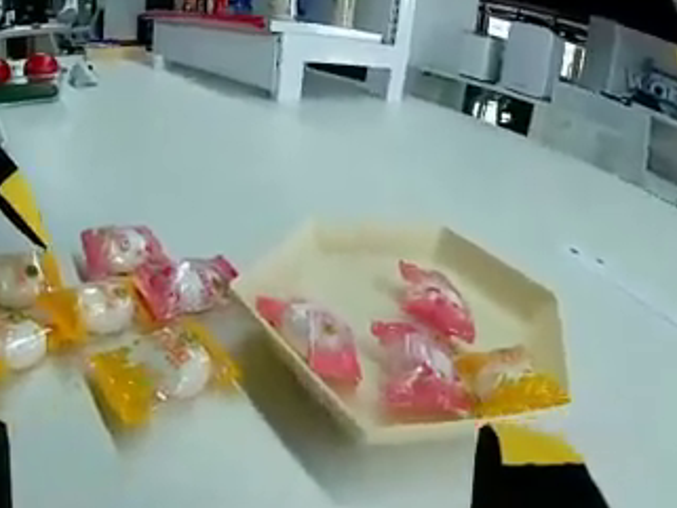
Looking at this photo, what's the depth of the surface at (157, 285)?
0.241 metres
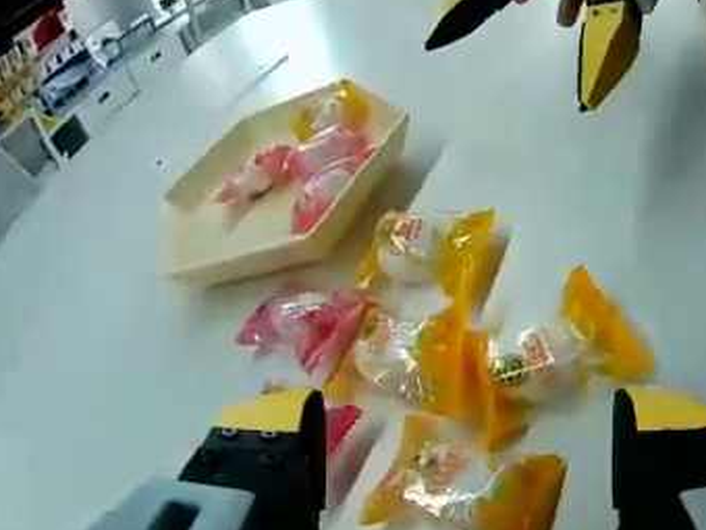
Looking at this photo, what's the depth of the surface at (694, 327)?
0.136 metres
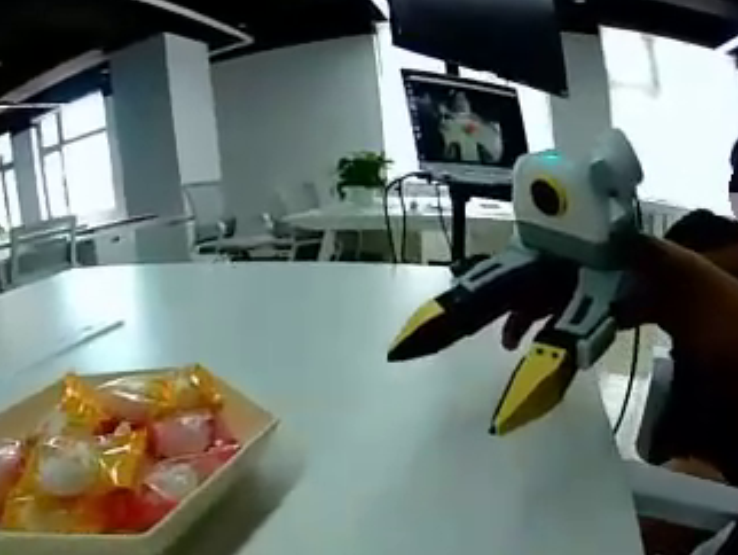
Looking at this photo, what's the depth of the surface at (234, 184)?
4.754 metres
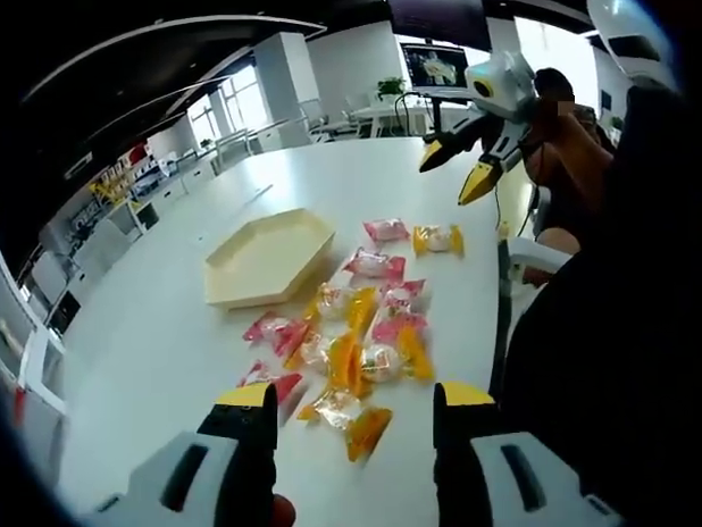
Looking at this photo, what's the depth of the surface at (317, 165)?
0.687 metres
